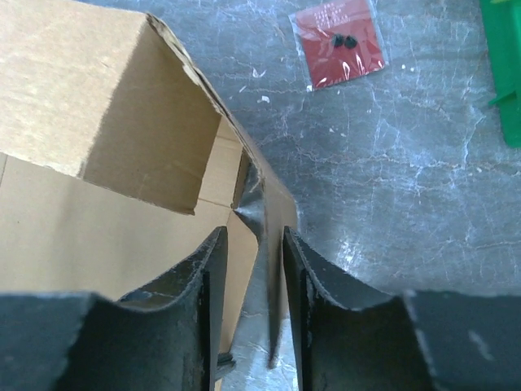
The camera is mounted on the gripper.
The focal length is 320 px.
<question>is the cardboard @ (71, 142) on the right or left of the robot hand in this shot?
a: left b: right</question>
<answer>a</answer>
<question>left or right: which way does the cardboard @ (71, 142) go to reach the red packet?
a: right b: left</question>
<answer>a</answer>
<question>The cardboard @ (71, 142) doesn't move, so does the red packet have to travel farther from the camera or closer to the camera to get to it?
a: farther b: closer</question>
<answer>b</answer>
<question>Looking from the cardboard @ (71, 142) in the image, is the red packet up or down?
a: down b: up</question>
<answer>b</answer>
